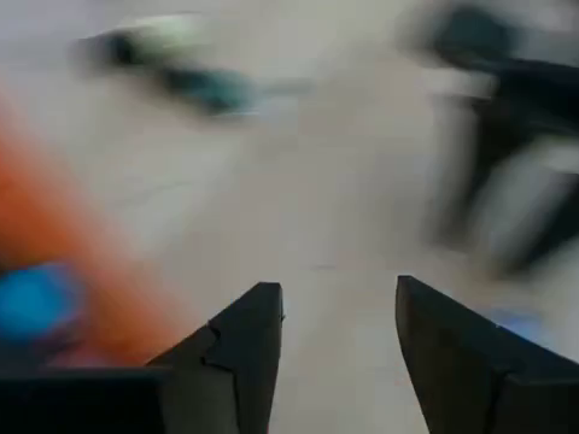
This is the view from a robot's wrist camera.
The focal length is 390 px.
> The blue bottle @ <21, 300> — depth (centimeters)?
14.1 centimeters
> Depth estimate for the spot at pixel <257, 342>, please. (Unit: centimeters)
7.1 centimeters
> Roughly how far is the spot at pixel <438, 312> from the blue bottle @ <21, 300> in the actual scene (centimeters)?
14.2 centimeters
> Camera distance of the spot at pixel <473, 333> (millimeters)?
70 millimeters
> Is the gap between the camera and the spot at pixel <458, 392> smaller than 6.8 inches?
yes
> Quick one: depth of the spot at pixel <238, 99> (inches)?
9.2 inches
